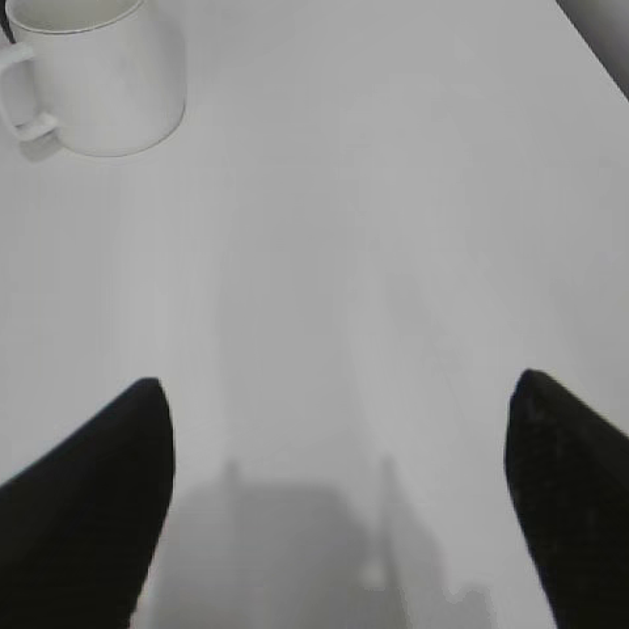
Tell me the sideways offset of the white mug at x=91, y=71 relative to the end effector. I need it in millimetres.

Left: 134 mm.

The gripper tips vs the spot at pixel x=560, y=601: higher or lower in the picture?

Higher.

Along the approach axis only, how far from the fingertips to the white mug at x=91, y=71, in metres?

0.281 m.

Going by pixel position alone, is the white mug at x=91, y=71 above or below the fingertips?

Above.

